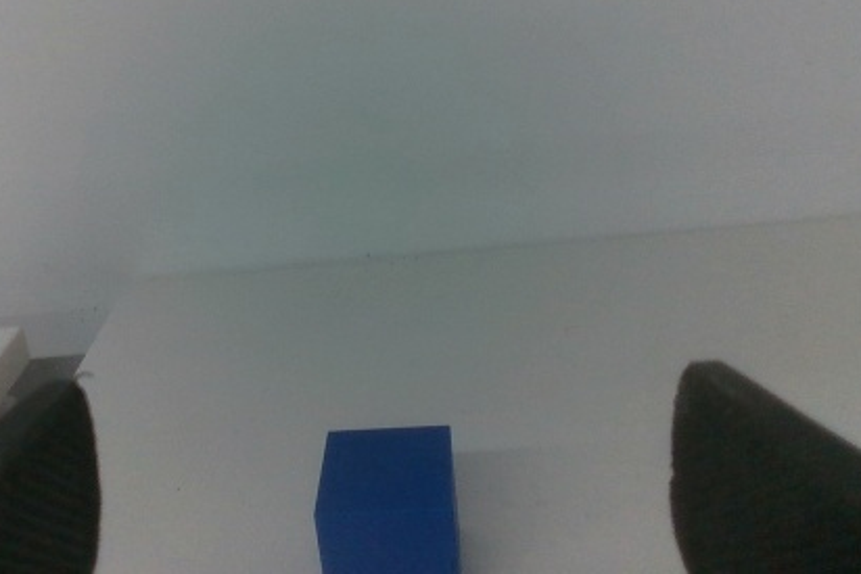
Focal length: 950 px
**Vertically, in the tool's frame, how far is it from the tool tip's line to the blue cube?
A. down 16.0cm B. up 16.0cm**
A

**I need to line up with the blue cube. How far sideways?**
right 0.9cm

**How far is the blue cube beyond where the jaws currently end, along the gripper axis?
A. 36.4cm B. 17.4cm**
B

